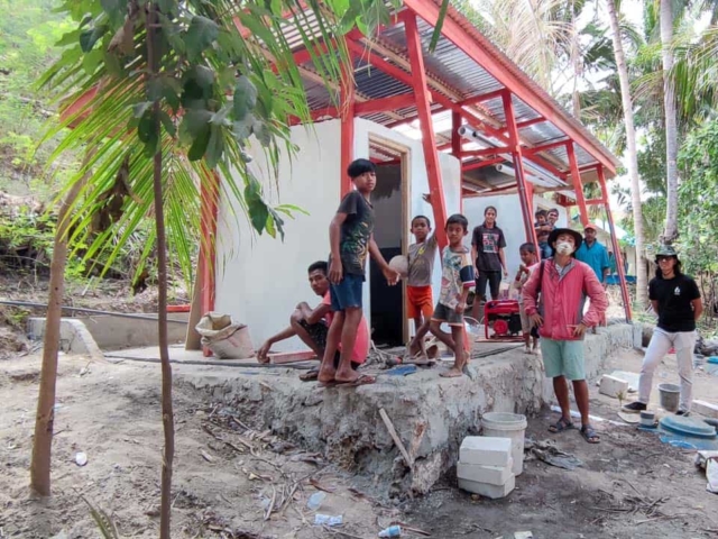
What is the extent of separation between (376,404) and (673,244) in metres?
12.3

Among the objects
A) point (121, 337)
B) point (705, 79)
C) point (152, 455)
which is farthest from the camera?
point (705, 79)

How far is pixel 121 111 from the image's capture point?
167 cm

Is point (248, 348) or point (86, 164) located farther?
point (248, 348)

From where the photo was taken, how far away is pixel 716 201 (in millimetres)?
10695

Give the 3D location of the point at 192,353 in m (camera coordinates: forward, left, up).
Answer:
(5.92, 1.96, -0.99)

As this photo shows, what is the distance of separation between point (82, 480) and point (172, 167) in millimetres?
2029

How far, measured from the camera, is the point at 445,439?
366cm

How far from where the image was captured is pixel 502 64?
6172 millimetres

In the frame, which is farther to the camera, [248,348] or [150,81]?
[248,348]

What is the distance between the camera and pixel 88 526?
2.62m

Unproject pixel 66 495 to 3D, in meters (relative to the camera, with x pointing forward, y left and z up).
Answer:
(2.82, 1.64, -1.27)

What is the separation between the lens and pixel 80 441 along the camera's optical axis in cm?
336

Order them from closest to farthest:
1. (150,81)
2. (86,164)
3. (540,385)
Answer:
(150,81), (86,164), (540,385)

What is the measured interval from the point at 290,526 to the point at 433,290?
382 centimetres

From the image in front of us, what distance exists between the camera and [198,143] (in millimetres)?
1214

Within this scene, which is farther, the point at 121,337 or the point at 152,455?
the point at 121,337

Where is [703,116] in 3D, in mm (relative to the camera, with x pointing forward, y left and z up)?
(16828, -11563, 5133)

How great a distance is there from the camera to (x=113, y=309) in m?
8.08

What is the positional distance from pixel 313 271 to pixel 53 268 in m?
1.91

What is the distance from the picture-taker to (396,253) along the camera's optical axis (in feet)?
23.0

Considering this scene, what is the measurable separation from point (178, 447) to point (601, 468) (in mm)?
3322

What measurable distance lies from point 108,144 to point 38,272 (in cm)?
789
